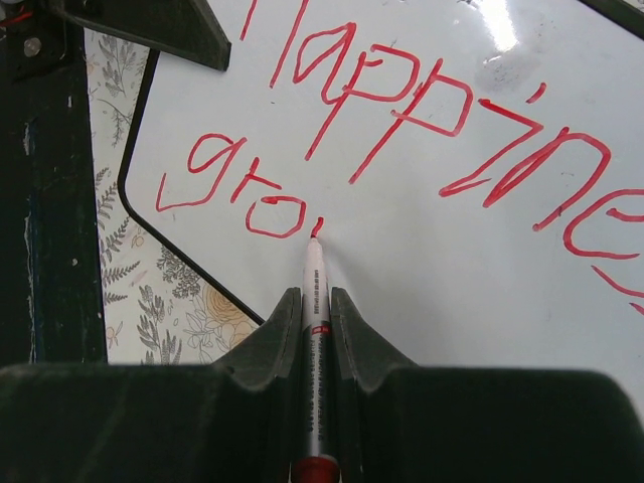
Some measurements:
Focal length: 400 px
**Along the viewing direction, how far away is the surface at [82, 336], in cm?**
Roughly 31.0cm

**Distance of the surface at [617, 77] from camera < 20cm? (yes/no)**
Yes

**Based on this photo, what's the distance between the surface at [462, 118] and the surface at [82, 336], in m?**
Roughly 0.315m

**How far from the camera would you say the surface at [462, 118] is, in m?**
Roughly 0.151m

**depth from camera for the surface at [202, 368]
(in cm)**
Roughly 3.4cm

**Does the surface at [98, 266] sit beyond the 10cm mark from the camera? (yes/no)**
Yes

